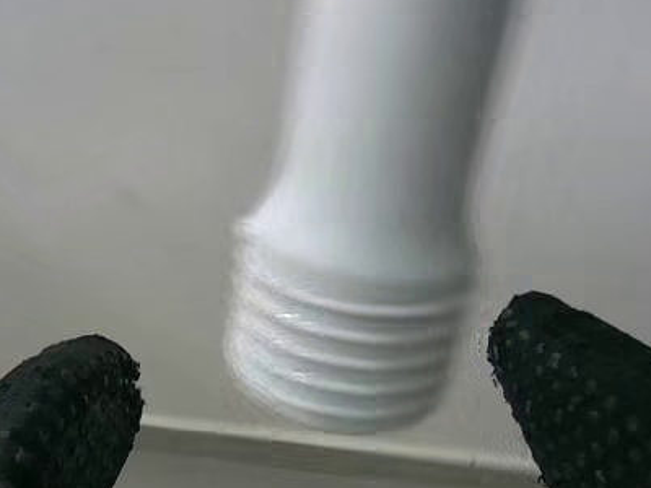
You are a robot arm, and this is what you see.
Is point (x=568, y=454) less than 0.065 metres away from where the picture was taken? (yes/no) no
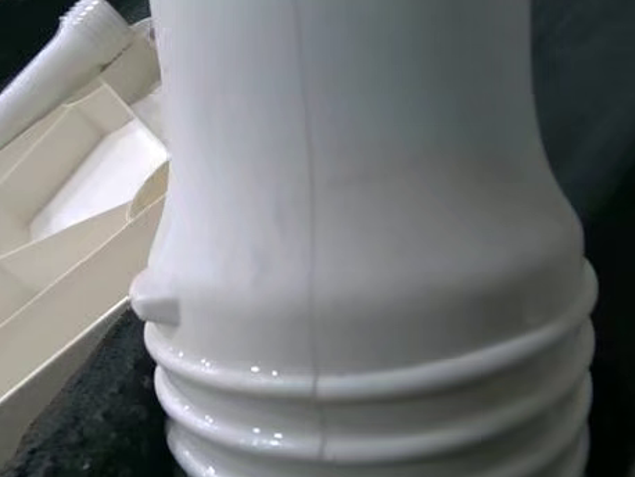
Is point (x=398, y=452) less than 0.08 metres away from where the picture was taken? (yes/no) yes
